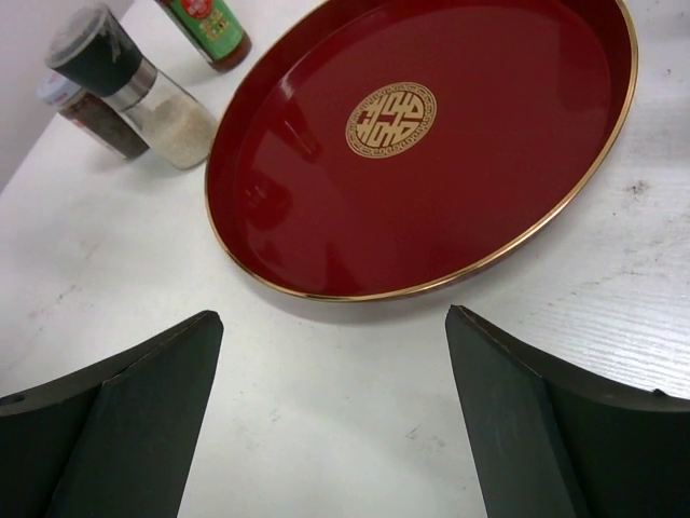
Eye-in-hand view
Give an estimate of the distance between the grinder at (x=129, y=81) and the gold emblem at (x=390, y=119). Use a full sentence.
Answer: The actual distance between the grinder at (x=129, y=81) and the gold emblem at (x=390, y=119) is close to 205 mm.
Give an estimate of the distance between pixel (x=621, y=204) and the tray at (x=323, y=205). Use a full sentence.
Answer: The actual distance between pixel (x=621, y=204) and the tray at (x=323, y=205) is close to 181 mm.
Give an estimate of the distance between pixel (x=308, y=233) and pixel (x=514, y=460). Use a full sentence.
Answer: The actual distance between pixel (x=308, y=233) and pixel (x=514, y=460) is close to 226 mm.
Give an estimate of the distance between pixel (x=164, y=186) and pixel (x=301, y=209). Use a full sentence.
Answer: The actual distance between pixel (x=164, y=186) and pixel (x=301, y=209) is close to 178 mm.
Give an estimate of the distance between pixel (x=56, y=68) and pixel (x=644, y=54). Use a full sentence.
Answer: The actual distance between pixel (x=56, y=68) and pixel (x=644, y=54) is close to 392 mm.
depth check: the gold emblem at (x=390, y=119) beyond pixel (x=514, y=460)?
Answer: Yep.
